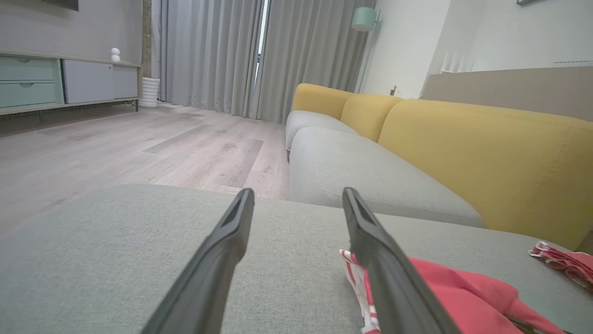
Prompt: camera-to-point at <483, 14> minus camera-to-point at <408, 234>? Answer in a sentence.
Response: How much farther the point at <483, 14> is than the point at <408, 234> from the camera: 1.17 m.

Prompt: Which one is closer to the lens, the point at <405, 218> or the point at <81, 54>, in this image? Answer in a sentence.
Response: Looking at the point at <405, 218> and the point at <81, 54>, the camera sits closer to the point at <405, 218>.

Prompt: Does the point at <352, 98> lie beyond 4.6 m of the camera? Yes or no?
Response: no

